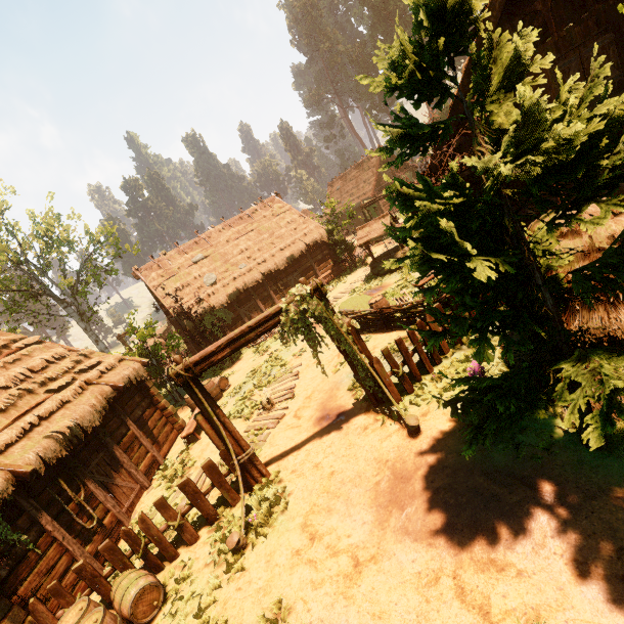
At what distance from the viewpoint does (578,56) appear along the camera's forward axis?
23.3 ft

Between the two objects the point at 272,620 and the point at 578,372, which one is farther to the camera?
the point at 272,620

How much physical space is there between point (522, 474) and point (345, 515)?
3.20 meters

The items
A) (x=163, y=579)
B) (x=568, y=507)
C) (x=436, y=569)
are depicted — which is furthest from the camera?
(x=163, y=579)

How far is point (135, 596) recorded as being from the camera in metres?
6.07

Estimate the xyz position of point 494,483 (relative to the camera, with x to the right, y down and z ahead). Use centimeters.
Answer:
(285, 268, 507)

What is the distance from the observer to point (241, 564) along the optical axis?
20.3 ft

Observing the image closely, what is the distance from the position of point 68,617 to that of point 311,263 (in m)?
21.0

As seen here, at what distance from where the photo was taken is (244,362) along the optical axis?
18272 mm

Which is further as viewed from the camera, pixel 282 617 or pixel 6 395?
pixel 6 395

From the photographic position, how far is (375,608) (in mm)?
4539

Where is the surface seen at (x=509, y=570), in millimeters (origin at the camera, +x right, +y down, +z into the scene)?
(2589, 3382, 4228)

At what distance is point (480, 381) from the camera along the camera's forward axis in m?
4.43

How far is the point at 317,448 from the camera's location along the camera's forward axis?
8.28 meters

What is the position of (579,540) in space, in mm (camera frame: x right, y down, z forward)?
(3333, 2852, 4029)

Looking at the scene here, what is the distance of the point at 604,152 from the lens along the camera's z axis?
3.19 metres

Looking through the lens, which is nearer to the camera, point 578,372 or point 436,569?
point 578,372

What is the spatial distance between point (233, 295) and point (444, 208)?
1919 cm

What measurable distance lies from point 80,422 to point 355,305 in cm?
1037

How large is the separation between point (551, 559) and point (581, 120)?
5.00 meters

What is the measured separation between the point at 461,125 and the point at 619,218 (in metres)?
5.38

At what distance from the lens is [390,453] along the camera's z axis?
678 cm

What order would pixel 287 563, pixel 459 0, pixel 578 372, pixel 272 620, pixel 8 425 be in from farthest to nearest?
pixel 8 425
pixel 287 563
pixel 272 620
pixel 578 372
pixel 459 0
